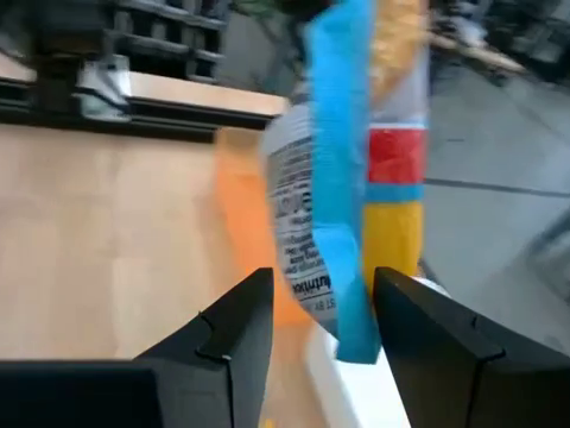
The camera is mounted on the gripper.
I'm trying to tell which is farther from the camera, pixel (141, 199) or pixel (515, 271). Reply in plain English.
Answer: The farther one is pixel (515, 271).
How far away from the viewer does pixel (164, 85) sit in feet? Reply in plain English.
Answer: Depth: 2 ft.
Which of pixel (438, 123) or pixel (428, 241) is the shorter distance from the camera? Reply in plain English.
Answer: Pixel (428, 241), it seems.
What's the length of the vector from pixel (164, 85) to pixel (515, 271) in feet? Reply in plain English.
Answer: Estimated: 7 ft.
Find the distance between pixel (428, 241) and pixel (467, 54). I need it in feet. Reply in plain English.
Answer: I get 4 ft.
